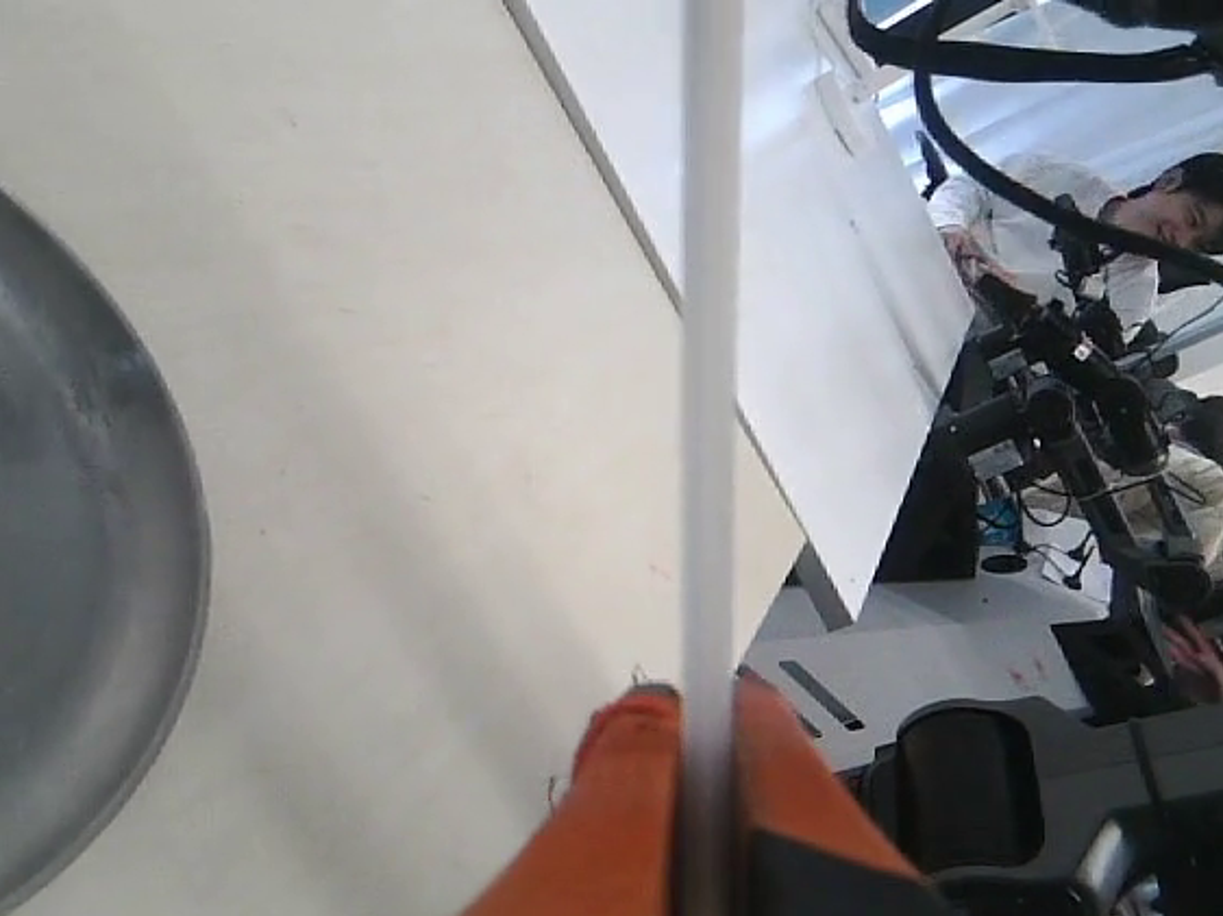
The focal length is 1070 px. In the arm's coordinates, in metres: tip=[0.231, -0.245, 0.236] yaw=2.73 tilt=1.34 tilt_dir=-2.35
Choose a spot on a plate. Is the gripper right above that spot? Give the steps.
Plate: pixel (83, 632)
Spot straight below the gripper: left of the image
Error right in the image ≈ 0.028 m
Error up in the image ≈ 0.126 m
Image right, in the arm's axes = (cos(yaw), sin(yaw)) = (cos(2.73), sin(2.73)) = (-0.916, 0.400)
Image up, in the arm's axes = (-sin(yaw), cos(yaw)) = (-0.400, -0.916)
Move = error right × image right + error up × image up = 0.028 × (-0.916, 0.400) + 0.126 × (-0.400, -0.916) = (-0.076, -0.104) m
New position = tip + move = (0.231, -0.245) + (-0.076, -0.104) = (0.155, -0.349) m
Length of the move = √((-0.076)² + (-0.104)²) = 0.129 m
Lined up (within 0.02 m)? 0.129 ≥ 0.02, so no
